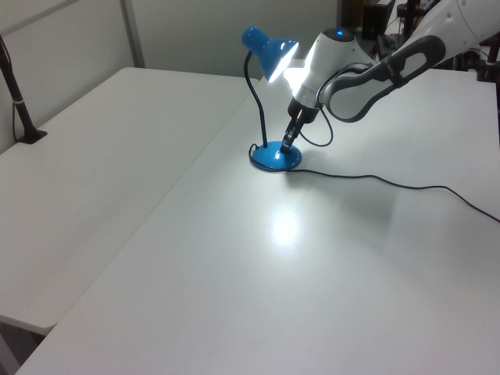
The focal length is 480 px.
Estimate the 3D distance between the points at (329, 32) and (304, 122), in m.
0.226
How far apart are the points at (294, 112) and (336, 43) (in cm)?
20.8
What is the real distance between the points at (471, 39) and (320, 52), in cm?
29.7
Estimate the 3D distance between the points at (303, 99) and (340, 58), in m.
0.133
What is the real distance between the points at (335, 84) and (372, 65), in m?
0.120
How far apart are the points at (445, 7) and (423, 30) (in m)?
0.055
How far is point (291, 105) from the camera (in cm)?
115.8
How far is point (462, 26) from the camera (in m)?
0.865
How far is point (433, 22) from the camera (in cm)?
88.5
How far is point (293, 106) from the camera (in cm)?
115.3
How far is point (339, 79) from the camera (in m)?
0.992
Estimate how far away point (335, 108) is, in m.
0.993
